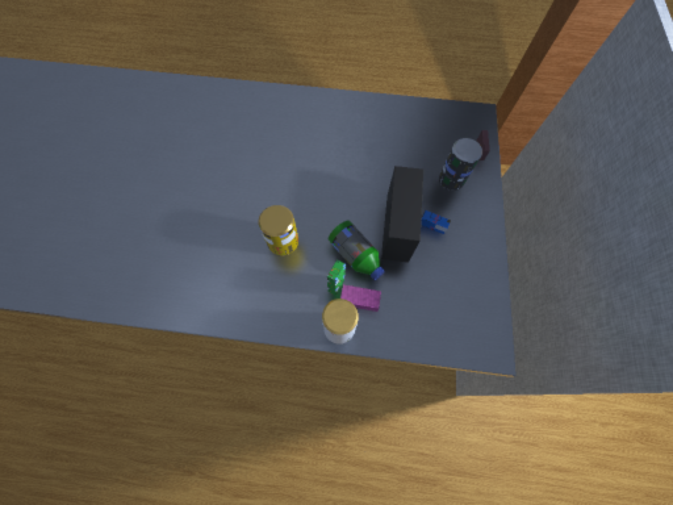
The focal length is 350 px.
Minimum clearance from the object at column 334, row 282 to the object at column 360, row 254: 2.6 cm
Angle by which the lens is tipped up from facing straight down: 23 degrees
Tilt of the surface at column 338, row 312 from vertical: 90 degrees
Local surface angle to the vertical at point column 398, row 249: 0 degrees
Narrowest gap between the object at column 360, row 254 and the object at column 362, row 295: 2.1 cm
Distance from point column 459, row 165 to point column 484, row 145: 15.7 cm
